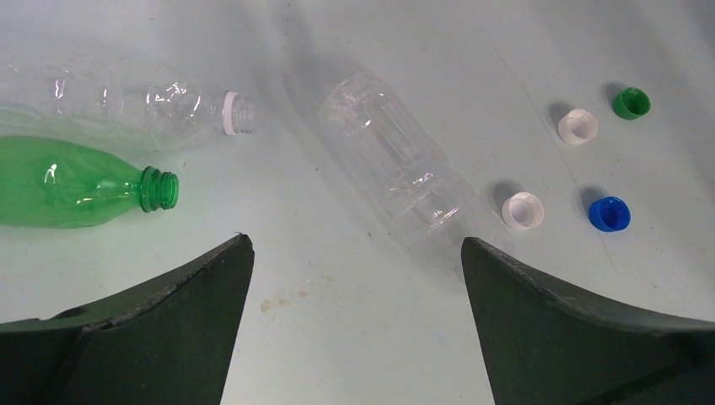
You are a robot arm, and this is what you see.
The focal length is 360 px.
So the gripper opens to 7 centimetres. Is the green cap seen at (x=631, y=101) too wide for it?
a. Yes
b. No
b. No
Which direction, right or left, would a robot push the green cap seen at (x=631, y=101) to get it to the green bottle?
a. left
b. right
a. left
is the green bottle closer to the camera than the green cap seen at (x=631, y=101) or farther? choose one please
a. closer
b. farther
a. closer
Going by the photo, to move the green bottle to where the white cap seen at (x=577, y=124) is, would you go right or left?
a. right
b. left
a. right
